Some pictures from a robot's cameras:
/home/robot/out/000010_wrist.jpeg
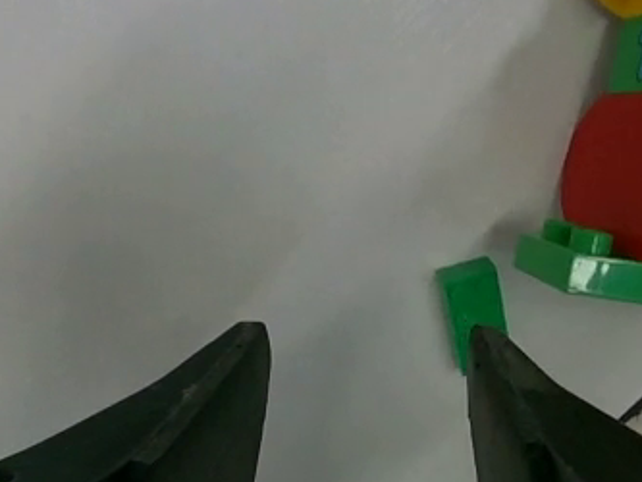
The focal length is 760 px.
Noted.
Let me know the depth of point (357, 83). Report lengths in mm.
I'd say 192mm.
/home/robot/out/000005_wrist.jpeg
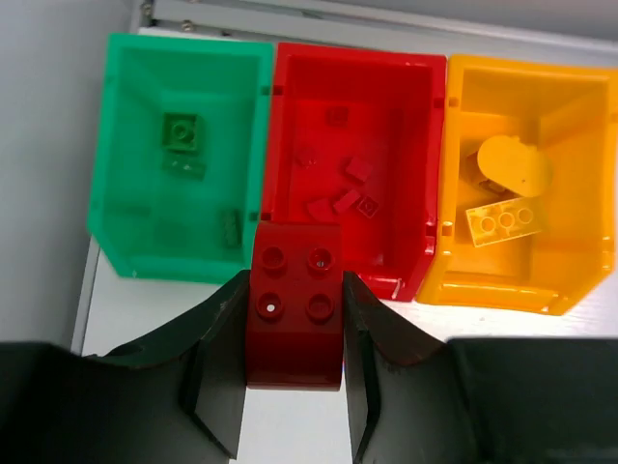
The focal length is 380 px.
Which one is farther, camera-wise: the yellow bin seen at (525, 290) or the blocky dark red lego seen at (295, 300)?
the yellow bin
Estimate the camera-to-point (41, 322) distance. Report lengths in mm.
Around 370mm.
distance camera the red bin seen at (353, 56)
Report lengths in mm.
It's about 259mm away.
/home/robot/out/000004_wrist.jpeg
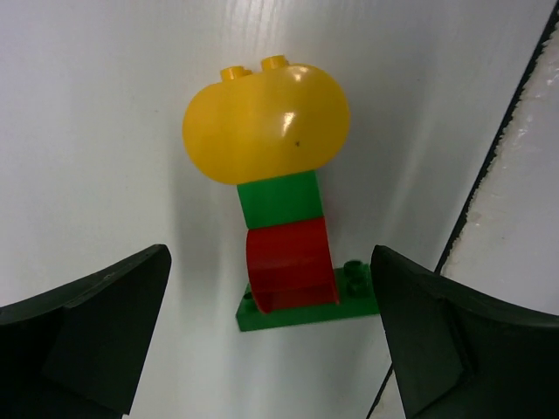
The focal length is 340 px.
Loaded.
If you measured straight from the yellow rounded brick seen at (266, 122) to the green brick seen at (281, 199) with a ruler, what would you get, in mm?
Roughly 30mm.
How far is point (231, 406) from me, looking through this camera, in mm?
About 269mm.
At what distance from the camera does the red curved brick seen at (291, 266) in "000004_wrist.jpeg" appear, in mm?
It's about 129mm away.
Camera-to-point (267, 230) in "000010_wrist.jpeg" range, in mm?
Approximately 203mm.
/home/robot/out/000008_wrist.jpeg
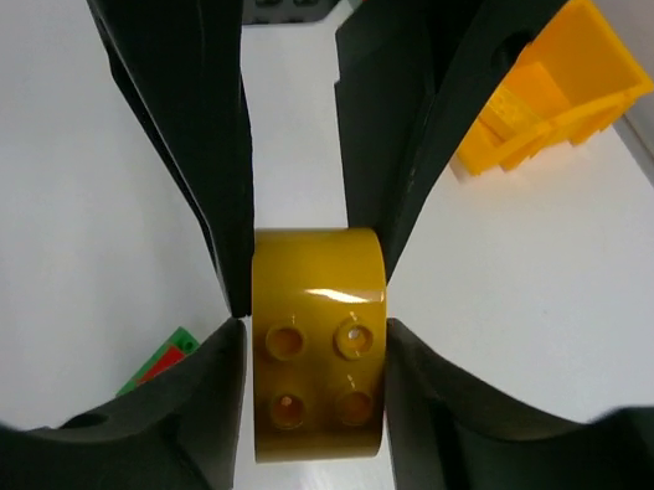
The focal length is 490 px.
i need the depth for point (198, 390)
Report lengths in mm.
Somewhere near 90mm.
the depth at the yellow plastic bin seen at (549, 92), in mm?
Roughly 520mm from the viewpoint.
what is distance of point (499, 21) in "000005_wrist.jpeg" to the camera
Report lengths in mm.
It's about 356mm away.
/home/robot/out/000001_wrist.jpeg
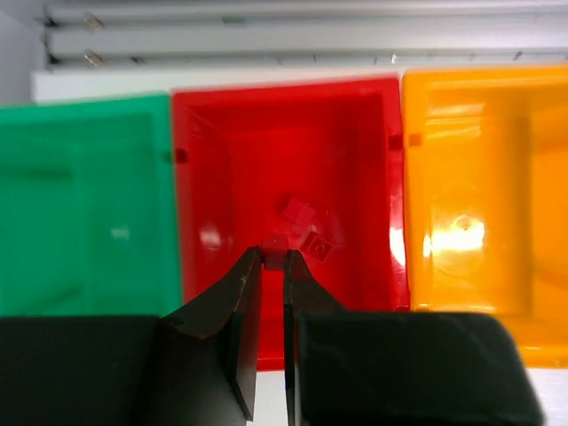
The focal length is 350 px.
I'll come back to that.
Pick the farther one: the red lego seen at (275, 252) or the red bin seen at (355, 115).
Looks like the red bin.
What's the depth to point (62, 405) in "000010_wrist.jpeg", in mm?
The depth is 216mm.
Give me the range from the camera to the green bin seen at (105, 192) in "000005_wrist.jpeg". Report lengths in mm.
Roughly 264mm from the viewpoint.
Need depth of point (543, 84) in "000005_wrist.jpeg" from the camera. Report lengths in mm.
I'd estimate 264mm.
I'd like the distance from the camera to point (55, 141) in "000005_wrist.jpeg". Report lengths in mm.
Looks like 350mm.
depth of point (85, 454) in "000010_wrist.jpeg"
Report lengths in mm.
It's about 87mm away.
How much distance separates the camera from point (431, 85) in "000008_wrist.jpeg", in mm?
99mm or so.
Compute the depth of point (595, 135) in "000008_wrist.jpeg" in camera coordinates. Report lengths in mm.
Maybe 512mm.
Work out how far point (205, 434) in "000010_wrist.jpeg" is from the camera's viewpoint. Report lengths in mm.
Point (205, 434) in "000010_wrist.jpeg" sits about 106mm away.
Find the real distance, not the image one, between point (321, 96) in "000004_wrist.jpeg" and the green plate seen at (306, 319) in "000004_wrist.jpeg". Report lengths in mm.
I get 90mm.
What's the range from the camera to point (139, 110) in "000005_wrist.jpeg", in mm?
Somewhere near 297mm.
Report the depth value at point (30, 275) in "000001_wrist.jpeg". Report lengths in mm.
That's 219mm.
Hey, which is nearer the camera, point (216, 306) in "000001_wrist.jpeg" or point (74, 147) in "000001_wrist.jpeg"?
Point (216, 306) in "000001_wrist.jpeg" is nearer.
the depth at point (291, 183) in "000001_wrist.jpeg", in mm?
Point (291, 183) in "000001_wrist.jpeg" sits about 256mm away.
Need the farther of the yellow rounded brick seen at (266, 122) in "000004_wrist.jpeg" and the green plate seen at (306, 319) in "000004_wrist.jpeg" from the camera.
The green plate is further.
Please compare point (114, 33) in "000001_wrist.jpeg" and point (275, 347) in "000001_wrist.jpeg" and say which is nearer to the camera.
Point (275, 347) in "000001_wrist.jpeg" is closer to the camera.
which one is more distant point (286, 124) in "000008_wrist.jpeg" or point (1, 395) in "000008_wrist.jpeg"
Point (286, 124) in "000008_wrist.jpeg" is the more distant one.
